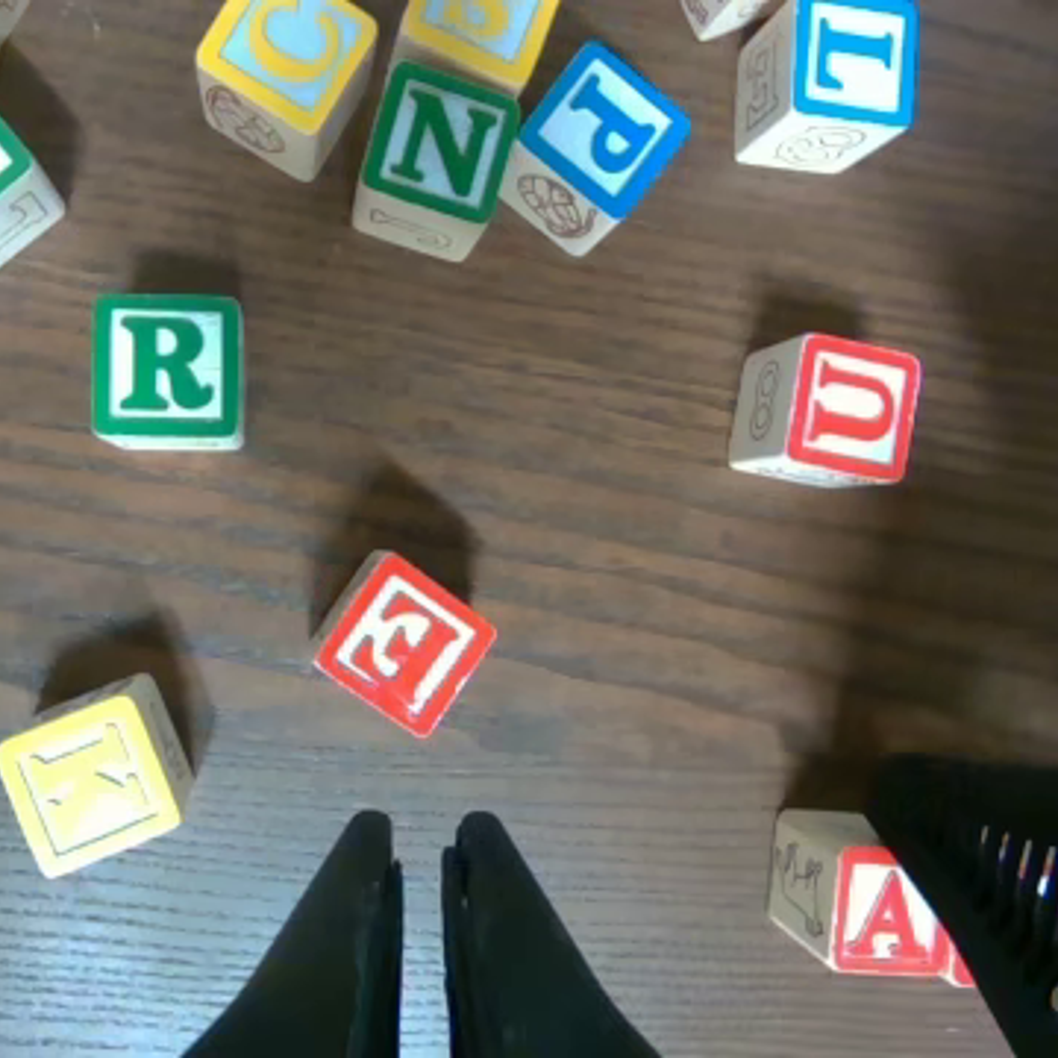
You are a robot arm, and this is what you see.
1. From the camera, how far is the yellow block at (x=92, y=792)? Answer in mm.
approximately 195 mm
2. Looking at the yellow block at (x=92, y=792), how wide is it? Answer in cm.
approximately 3.2 cm
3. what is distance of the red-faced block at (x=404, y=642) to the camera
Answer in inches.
approximately 8.0 in
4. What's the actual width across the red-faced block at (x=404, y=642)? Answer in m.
approximately 0.032 m
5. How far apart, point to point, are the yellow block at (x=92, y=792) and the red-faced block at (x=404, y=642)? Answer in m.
approximately 0.071 m
